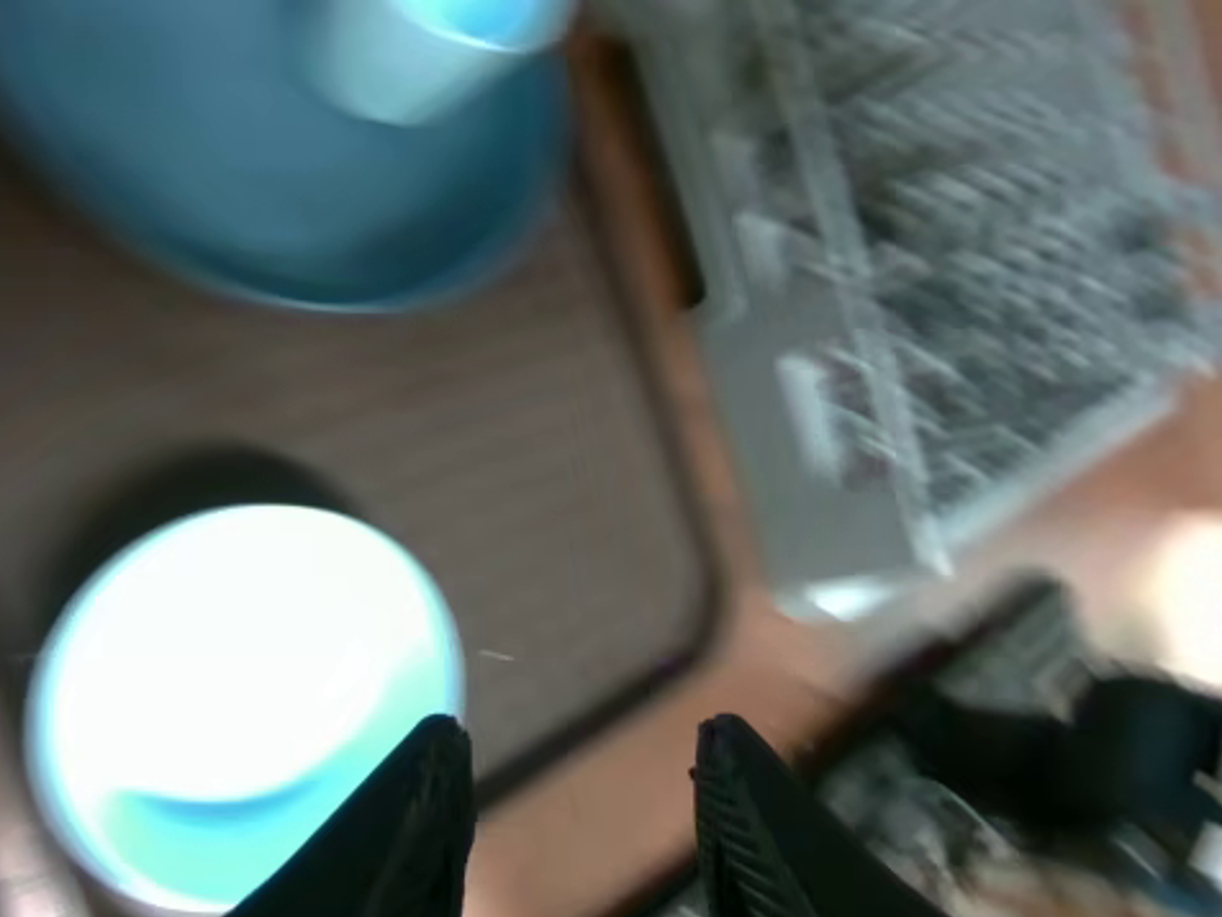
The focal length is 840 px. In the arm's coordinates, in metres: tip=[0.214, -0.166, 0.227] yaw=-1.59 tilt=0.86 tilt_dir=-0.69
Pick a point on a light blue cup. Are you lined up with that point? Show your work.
Light blue cup: at (250, 658)
Where the gripper would land if lowered vertically: (167, 661)
Offset right in the picture: about 0.027 m
Offset up in the picture: about 0.001 m
Picture right, in the arm's axes = (cos(yaw), sin(yaw)) = (cos(-1.59), sin(-1.59)) = (-0.019, -1.000)
Picture up, in the arm's axes = (-sin(yaw), cos(yaw)) = (1.000, -0.019)
Move = offset right * picture right + offset up * picture up = 0.027 * (-0.019, -1.000) + 0.001 * (1.000, -0.019) = (0.000, -0.027) m
Target = tip + move = (0.214, -0.166) + (0.000, -0.027) = (0.214, -0.193) m
Distance to move = sqrt(0.000^2 + (-0.027)^2) = 0.027 m
Lined up (within 0.02 m)? 0.027 >= 0.02, so no
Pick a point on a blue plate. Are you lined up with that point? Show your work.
Blue plate: at (306, 206)
Where the gripper would land if lowered vertically: (167, 661)
Offset right in the picture: about 0.034 m
Offset up in the picture: about 0.173 m
Picture right, in the arm's axes = (cos(yaw), sin(yaw)) = (cos(-1.59), sin(-1.59)) = (-0.019, -1.000)
Picture up, in the arm's axes = (-sin(yaw), cos(yaw)) = (1.000, -0.019)
Move = offset right * picture right + offset up * picture up = 0.034 * (-0.019, -1.000) + 0.173 * (1.000, -0.019) = (0.172, -0.037) m
Target = tip + move = (0.214, -0.166) + (0.172, -0.037) = (0.386, -0.203) m
Distance to move = sqrt(0.172^2 + (-0.037)^2) = 0.176 m
Lined up (within 0.02 m)? 0.176 >= 0.02, so no
